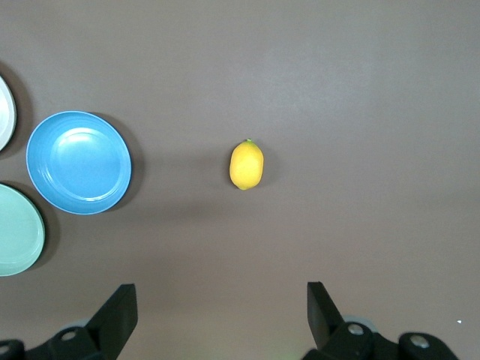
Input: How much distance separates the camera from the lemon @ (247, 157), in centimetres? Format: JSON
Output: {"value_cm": 50.4}
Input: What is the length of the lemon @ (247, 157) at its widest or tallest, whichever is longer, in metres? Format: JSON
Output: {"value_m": 0.093}
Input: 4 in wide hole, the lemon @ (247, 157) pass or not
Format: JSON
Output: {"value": true}
